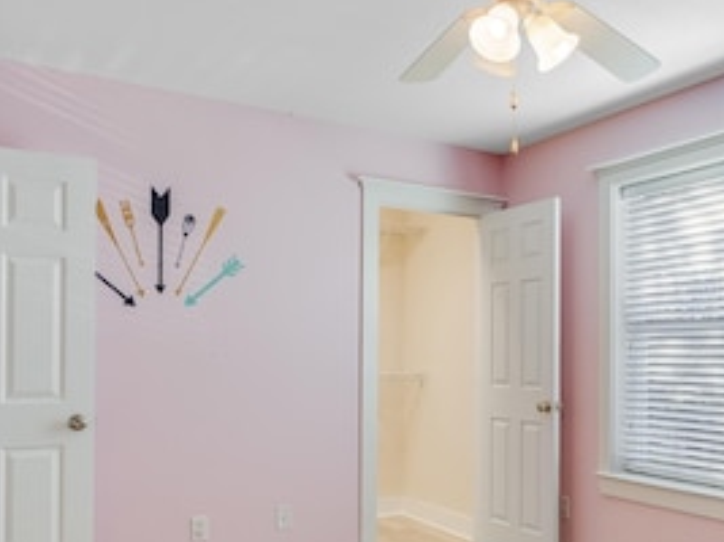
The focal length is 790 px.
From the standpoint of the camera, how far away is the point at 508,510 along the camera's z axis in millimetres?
4351

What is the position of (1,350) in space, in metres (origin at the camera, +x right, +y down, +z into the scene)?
(-1.41, 0.35, 3.58)

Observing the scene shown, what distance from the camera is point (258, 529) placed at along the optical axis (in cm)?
410

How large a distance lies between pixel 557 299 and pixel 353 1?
1.89 meters

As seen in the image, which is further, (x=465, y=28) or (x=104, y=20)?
(x=104, y=20)

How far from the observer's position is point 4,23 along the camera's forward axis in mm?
3451

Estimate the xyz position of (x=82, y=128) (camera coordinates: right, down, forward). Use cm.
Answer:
(-119, -61, 399)

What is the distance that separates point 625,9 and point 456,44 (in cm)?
79

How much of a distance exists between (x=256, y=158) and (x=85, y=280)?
1.06 m

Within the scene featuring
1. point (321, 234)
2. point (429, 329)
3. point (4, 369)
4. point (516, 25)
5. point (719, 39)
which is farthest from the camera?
point (429, 329)

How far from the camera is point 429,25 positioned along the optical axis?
10.0 ft

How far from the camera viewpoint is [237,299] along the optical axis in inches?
165

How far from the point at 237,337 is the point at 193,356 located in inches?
8.9

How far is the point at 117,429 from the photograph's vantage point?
389 cm

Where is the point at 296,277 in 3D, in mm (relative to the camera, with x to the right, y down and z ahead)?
(-306, 53, 4324)

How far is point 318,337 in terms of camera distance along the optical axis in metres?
4.34

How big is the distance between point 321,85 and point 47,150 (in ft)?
4.00

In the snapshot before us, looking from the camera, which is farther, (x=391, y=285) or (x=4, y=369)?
(x=391, y=285)

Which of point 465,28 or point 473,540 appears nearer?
point 465,28

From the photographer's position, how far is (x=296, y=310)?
4309mm

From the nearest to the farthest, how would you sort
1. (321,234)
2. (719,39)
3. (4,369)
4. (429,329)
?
1. (719,39)
2. (4,369)
3. (321,234)
4. (429,329)

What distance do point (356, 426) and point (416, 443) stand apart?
1590 mm

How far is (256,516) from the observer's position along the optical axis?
410 cm
